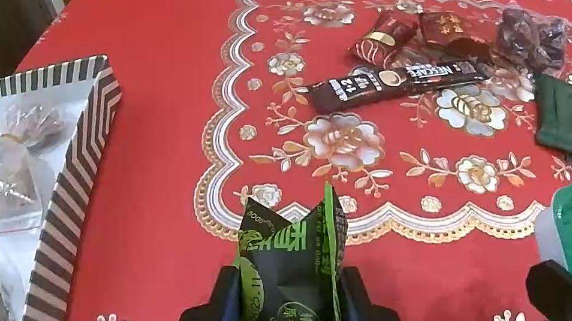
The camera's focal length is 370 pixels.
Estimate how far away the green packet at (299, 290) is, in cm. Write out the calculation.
Real span ~ 2.8 cm
Endpoints: (242, 292), (337, 290)
Span in pixels = sqrt((337 - 242)**2 + (292 - 290)**2) = 95 px
Distance from the camera = focal length * real span / span in pixels = 370 * 2.8 / 95 = 10.9 cm
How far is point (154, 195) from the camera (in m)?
0.204
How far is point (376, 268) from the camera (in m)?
0.178
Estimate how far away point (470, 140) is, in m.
0.223
